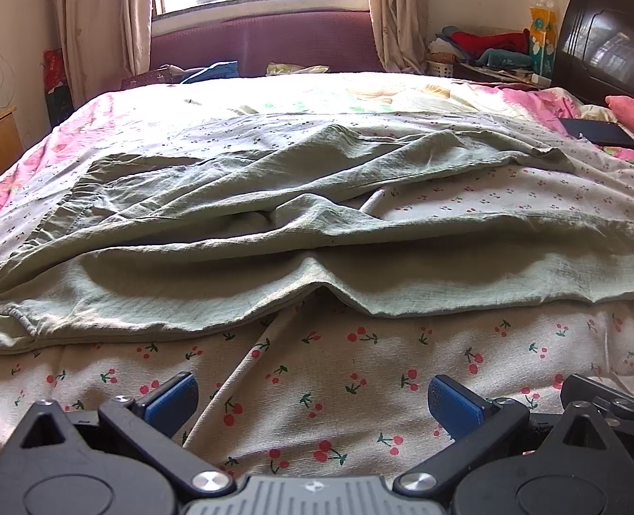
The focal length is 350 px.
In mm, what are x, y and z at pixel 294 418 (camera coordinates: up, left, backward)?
(-87, 12, -179)

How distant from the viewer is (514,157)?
1.412ft

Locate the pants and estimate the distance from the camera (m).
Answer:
(262, 249), 0.257 m

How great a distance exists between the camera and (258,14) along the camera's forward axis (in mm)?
1789

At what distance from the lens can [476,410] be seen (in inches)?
3.64

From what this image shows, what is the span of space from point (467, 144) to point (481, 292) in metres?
0.359

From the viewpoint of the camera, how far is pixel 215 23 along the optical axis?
1.772 metres

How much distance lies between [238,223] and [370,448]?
0.751 ft

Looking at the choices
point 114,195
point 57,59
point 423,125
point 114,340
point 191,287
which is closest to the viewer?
point 114,340

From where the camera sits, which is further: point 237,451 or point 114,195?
point 114,195

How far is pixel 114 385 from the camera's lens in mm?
185

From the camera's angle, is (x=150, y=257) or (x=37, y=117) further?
(x=37, y=117)

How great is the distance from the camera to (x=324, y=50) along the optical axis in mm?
1855

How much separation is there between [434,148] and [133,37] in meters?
2.053

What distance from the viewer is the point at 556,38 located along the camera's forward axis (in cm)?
115.0

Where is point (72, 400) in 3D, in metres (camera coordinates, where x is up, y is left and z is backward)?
(-0.087, 0.158, -0.173)

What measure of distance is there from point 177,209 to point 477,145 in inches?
17.82

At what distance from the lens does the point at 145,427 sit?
7.3 centimetres

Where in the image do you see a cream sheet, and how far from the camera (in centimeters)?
(358, 391), 19.2 centimeters
